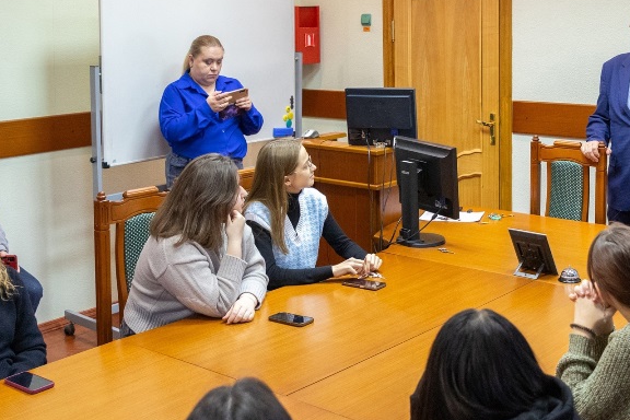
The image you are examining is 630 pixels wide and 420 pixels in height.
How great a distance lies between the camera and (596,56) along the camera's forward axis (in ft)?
18.5

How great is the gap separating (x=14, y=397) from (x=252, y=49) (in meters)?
4.01

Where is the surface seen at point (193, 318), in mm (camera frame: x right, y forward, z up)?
(-377, 3158, -338)

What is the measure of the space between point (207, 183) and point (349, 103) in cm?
234

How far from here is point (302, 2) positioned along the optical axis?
7.14 meters

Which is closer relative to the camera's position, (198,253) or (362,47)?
(198,253)

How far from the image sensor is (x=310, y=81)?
7191 millimetres

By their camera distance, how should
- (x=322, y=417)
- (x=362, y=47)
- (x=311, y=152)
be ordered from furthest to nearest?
(x=362, y=47) > (x=311, y=152) > (x=322, y=417)

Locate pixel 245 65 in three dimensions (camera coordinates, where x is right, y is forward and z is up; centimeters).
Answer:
(-42, 619, 88)

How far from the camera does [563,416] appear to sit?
1540 millimetres

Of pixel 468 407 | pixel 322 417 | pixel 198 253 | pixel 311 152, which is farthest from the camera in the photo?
pixel 311 152

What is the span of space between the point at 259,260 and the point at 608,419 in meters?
1.51

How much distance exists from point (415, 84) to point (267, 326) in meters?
3.78

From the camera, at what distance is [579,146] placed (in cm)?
459

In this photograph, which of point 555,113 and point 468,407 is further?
point 555,113

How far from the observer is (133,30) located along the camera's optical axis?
548 centimetres

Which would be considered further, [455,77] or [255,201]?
[455,77]

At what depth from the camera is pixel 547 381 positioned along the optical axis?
1671 mm

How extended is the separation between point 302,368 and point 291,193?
4.26 ft

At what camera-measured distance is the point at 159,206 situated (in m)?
3.61

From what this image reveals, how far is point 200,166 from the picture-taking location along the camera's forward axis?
3.10 meters

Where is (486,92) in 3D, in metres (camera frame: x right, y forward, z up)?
(1.05, 6.22, 0.72)

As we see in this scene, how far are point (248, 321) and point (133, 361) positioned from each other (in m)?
0.46
